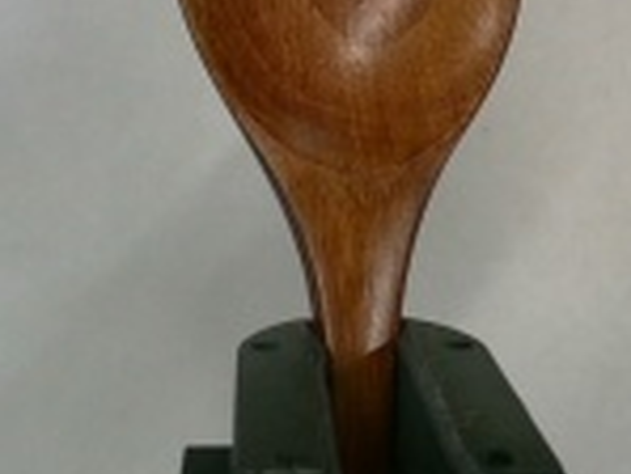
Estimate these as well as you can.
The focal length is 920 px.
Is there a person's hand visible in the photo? No, there is no hand visible in the photo.
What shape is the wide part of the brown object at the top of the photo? It is rounded, like part of an oval, and narrows towards the bottom.
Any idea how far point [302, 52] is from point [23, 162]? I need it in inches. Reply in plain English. It comes to 3.4 inches.
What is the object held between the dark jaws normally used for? It is normally used for stirring, scooping or serving food.
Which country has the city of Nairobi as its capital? Nairobi is the capital of Kenya.
